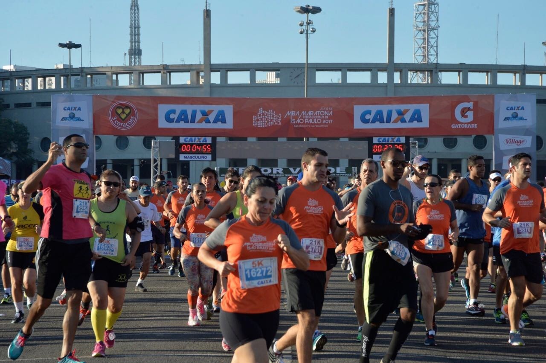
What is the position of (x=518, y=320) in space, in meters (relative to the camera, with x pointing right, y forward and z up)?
(2.75, 7.70, -1.56)

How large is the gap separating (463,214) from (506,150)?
537 inches

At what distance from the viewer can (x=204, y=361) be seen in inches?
273

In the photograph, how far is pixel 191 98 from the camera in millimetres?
23547

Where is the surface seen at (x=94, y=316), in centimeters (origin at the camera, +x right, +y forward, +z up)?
(-182, 701, -138)

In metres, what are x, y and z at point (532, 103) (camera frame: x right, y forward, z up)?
(8.51, 22.58, 2.56)

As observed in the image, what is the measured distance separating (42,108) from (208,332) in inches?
2212

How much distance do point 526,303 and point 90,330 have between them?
5.30 meters

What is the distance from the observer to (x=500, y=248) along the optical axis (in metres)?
7.95

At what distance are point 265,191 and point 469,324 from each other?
5.36 m

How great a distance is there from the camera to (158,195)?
649 inches

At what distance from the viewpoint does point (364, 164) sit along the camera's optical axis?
8258 mm

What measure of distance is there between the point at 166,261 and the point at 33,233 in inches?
370

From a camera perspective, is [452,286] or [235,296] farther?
[452,286]

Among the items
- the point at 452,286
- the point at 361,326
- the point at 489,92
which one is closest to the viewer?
the point at 361,326

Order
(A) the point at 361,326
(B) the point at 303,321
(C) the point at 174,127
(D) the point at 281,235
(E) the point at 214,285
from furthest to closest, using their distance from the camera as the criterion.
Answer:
(C) the point at 174,127 > (E) the point at 214,285 > (A) the point at 361,326 > (B) the point at 303,321 > (D) the point at 281,235

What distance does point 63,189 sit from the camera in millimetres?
6637

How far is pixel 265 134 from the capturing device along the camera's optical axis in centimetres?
2386

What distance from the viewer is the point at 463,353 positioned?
24.0ft

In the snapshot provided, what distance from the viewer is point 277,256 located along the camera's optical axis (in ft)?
15.8

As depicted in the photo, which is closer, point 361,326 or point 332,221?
point 332,221

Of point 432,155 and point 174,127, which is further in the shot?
point 432,155

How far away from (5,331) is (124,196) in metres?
2.22
